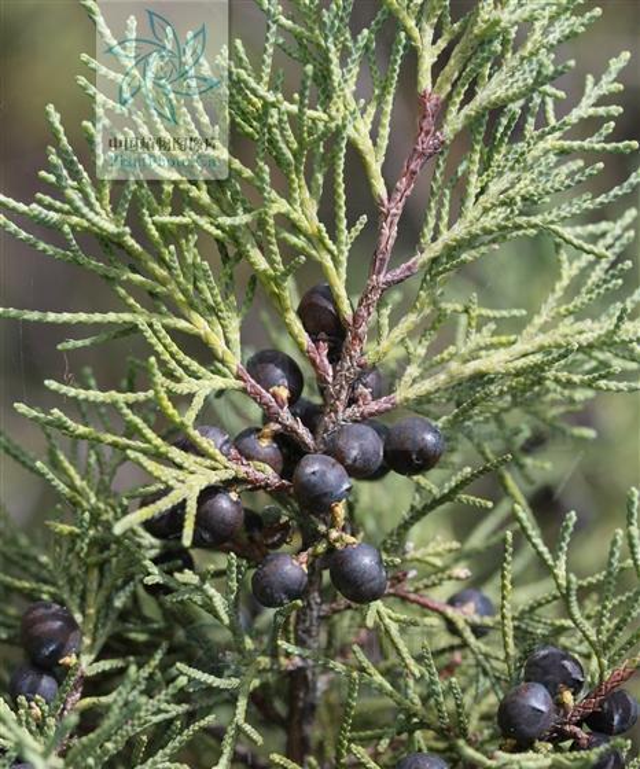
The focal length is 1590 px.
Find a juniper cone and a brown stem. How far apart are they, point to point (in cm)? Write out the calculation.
Juniper cone: at (50, 635), depth ≈ 18.9 cm
Brown stem: at (382, 256), depth ≈ 18.2 cm
Difference in the image plane ≈ 5.9 cm
Depth difference = 18.9 - 18.2 = 0.7 cm
Total distance = sqrt(difference in the image plane^2 + depth difference^2) = sqrt(5.9^2 + 0.7^2) = 5.9 cm
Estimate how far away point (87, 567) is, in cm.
19.4
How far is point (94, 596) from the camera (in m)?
0.19
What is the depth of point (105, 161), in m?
0.19
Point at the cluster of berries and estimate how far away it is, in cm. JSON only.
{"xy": [306, 468], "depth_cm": 17.2}
